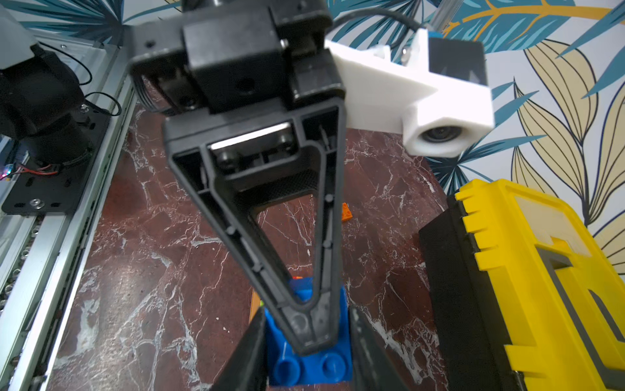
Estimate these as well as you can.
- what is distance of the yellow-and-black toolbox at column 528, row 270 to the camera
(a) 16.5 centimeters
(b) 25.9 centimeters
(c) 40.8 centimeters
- b
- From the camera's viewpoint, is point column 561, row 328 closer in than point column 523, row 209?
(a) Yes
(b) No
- a
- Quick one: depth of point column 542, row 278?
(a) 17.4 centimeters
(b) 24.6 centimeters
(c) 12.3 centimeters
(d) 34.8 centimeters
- b
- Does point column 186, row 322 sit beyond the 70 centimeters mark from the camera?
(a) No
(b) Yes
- a
